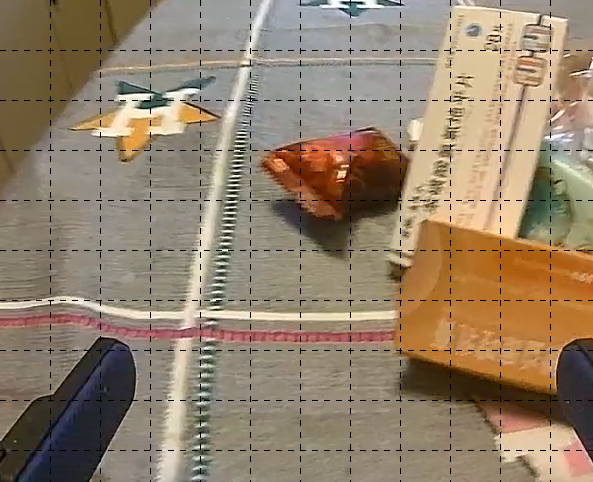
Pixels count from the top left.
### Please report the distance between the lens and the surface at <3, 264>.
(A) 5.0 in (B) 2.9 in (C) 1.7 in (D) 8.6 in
(D)

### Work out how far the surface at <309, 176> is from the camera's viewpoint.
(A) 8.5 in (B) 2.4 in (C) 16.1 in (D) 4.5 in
(A)

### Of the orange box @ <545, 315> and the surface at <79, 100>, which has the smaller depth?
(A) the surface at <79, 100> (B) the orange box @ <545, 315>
(B)

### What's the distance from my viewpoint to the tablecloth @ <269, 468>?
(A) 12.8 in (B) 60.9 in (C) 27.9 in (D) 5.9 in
(D)

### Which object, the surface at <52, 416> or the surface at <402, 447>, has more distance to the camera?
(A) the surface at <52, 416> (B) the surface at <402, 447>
(B)

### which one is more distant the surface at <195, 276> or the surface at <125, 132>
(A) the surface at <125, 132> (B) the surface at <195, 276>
(A)

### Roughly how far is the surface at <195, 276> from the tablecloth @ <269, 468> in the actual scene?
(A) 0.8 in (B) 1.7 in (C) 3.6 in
(C)

